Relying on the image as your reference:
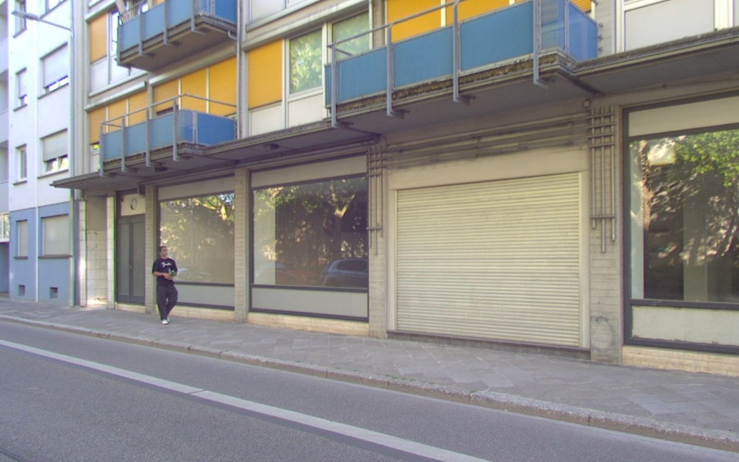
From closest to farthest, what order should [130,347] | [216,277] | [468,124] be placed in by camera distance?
[468,124] → [130,347] → [216,277]

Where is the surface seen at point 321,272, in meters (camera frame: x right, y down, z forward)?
(-1.67, 1.41, 20.41)

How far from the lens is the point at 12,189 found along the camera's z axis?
2258 cm

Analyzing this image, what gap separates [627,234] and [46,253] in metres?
19.5

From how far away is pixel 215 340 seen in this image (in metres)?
10.9

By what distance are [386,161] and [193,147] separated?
4.49m

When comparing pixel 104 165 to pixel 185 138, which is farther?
pixel 104 165

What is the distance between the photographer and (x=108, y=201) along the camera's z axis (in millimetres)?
17218

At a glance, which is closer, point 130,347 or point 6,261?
point 130,347

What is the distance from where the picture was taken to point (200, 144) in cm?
1256

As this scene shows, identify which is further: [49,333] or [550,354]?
[49,333]

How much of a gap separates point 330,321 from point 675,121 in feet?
21.8

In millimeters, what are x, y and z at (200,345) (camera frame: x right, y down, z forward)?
(-3034, 1999, 10465)

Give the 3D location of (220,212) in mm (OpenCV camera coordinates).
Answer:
(-4389, -523, 17297)

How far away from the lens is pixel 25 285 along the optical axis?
70.6 feet

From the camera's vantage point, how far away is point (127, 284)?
1659 centimetres

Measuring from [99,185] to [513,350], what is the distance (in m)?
13.2

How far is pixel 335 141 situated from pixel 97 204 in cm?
1103

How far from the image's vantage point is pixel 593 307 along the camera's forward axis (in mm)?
8073

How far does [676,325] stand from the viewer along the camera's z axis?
24.5 feet

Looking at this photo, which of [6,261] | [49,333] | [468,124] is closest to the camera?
[468,124]

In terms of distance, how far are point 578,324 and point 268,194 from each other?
7.72 metres

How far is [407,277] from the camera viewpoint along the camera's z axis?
10.2 m
